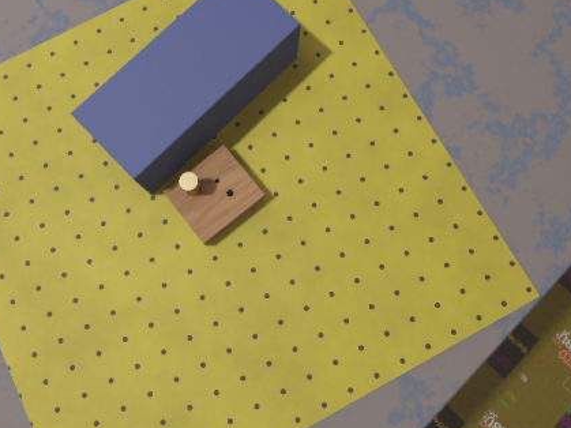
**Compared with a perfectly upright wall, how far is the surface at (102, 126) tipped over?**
90°

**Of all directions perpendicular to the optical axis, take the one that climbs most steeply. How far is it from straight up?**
81°

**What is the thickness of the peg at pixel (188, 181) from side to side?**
14 millimetres

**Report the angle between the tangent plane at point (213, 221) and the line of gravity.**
90°

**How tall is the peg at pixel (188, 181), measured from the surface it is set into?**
27 millimetres

